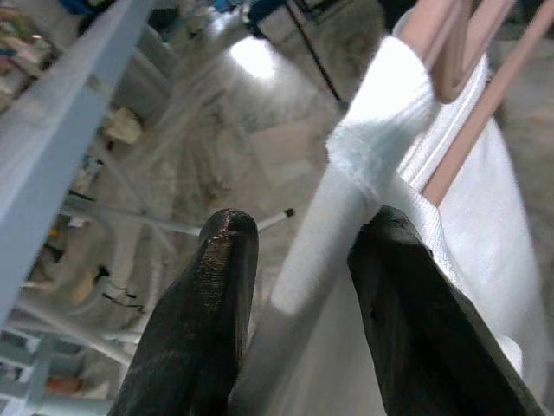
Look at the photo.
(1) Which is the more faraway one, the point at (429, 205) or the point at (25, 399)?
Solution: the point at (25, 399)
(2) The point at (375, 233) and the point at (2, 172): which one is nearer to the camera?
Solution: the point at (375, 233)
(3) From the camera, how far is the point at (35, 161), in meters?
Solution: about 0.386m
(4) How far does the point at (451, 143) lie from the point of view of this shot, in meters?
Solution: about 0.120m
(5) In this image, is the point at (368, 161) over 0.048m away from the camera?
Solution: yes
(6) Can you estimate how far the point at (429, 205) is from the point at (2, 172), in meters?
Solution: about 0.545m
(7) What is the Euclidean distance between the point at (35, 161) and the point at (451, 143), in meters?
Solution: about 0.423m
